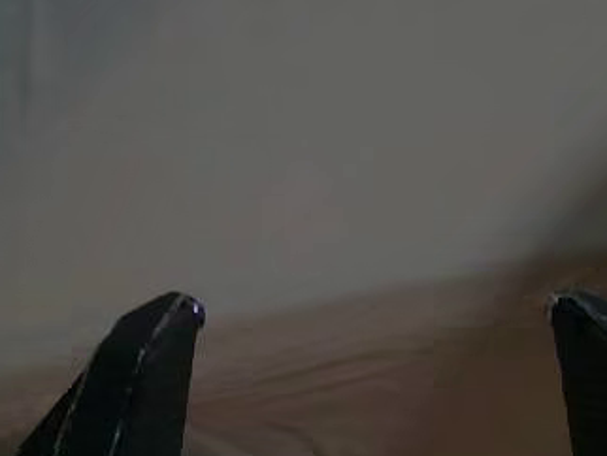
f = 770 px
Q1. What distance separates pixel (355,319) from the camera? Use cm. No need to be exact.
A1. It's about 41 centimetres away.

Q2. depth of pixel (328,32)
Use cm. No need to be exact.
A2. About 55 centimetres.

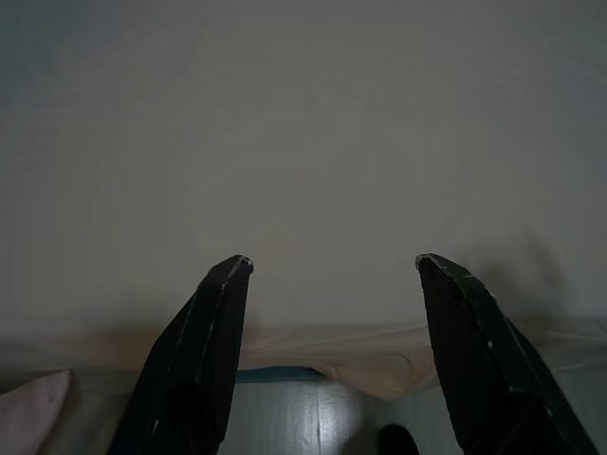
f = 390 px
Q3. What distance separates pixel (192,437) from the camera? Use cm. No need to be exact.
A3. It's about 7 centimetres away.

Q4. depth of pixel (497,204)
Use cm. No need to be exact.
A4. About 40 centimetres.

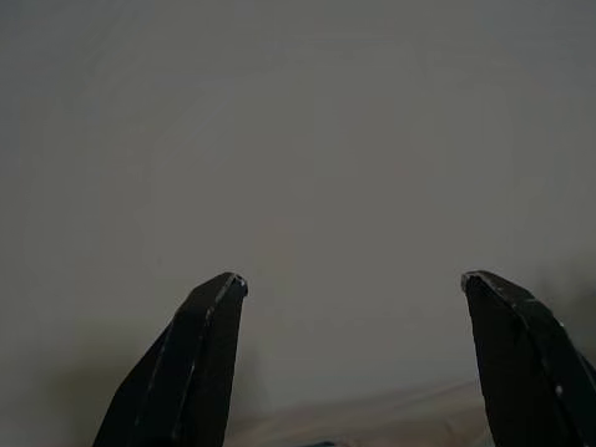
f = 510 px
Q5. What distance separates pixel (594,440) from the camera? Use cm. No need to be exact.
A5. It's about 6 centimetres away.

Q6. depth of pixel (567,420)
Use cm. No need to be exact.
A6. About 7 centimetres.

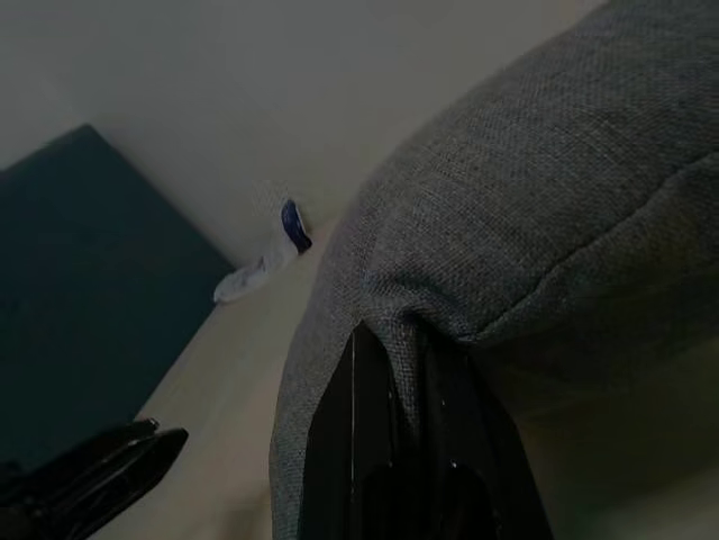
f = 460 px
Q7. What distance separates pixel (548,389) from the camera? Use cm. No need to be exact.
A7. It's about 11 centimetres away.

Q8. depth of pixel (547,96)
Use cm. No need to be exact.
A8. About 9 centimetres.

